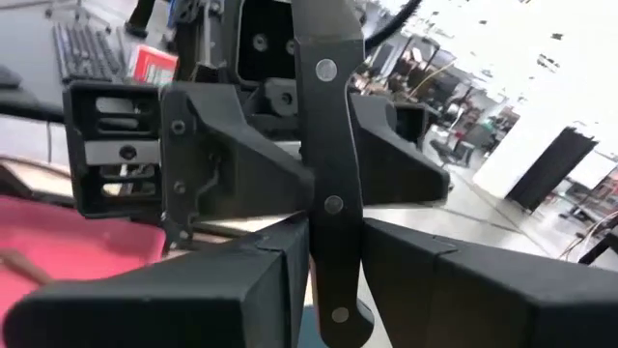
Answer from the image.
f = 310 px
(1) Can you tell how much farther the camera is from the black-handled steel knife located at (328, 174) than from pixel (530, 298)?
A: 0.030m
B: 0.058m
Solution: B
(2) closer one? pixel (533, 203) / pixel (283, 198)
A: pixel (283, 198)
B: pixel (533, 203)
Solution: A
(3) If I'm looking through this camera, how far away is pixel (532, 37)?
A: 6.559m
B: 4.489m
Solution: B
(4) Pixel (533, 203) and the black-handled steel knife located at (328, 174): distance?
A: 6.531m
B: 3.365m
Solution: A
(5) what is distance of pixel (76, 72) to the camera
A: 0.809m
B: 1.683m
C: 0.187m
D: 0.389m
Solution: A
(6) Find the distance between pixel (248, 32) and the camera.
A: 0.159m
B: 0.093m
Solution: A
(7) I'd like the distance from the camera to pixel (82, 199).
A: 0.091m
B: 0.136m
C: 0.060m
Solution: B
